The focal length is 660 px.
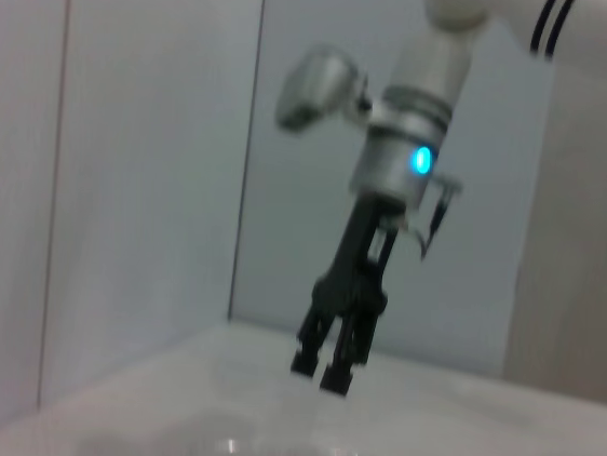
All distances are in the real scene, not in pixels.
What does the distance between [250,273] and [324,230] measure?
0.440 feet

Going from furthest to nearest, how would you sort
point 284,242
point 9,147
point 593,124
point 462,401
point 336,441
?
point 593,124, point 284,242, point 462,401, point 336,441, point 9,147

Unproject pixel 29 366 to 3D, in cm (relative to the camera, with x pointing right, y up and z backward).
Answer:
(-24.7, -12.6, -59.6)

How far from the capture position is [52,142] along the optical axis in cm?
56.8

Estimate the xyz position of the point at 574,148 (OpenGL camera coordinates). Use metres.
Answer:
(0.619, 0.182, -1.529)

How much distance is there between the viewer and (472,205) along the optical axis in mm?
879

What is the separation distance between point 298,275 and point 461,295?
9.05 inches

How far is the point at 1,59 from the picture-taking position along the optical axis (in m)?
0.500

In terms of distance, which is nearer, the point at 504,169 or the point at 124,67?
the point at 124,67

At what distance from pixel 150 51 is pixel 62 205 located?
19.4 centimetres

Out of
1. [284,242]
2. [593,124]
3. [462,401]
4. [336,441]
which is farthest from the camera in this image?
[593,124]

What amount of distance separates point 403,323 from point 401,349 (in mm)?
38

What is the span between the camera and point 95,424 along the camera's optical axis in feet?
1.995

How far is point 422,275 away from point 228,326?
0.950 feet

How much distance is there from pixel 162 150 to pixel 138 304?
0.177 m

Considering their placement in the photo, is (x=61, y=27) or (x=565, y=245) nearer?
(x=61, y=27)

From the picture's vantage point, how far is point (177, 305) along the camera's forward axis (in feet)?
2.750

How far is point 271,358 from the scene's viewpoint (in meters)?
0.846

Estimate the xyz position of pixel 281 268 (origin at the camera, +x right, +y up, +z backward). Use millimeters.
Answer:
(-32, -60, -963)

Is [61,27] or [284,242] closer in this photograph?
[61,27]

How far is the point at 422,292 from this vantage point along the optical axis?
0.911 meters

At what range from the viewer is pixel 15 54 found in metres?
0.512

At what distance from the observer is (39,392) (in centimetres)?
61.8
